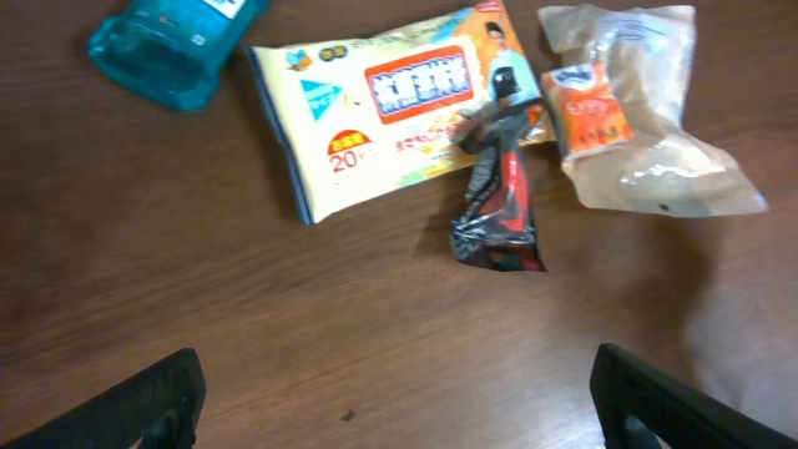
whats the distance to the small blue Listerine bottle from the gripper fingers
28.9cm
